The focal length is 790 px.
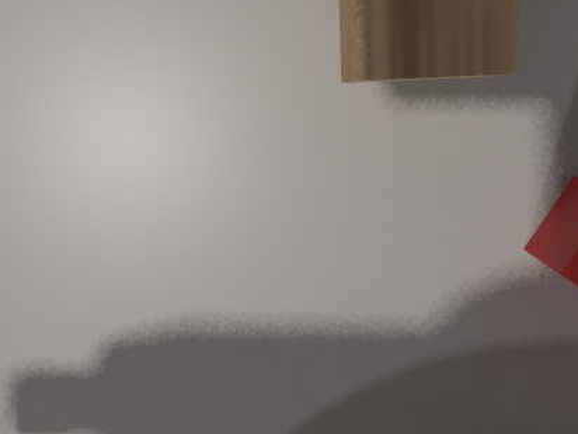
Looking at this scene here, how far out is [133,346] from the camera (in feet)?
0.57

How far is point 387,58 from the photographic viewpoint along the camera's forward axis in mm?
135

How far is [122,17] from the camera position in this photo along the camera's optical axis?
16.2cm

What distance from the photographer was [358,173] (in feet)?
0.55

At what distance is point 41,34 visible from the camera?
0.16m

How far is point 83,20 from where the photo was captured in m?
0.16

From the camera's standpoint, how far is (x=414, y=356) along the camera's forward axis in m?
0.17

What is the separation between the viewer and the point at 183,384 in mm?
174

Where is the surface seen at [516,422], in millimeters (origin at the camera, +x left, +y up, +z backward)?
(-51, -46, -175)

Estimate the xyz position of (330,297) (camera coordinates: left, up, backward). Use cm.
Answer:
(-0.9, -1.7, -17.1)

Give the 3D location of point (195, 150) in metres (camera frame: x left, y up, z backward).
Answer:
(0.019, 0.014, -0.166)

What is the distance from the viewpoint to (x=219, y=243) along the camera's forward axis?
0.555 feet
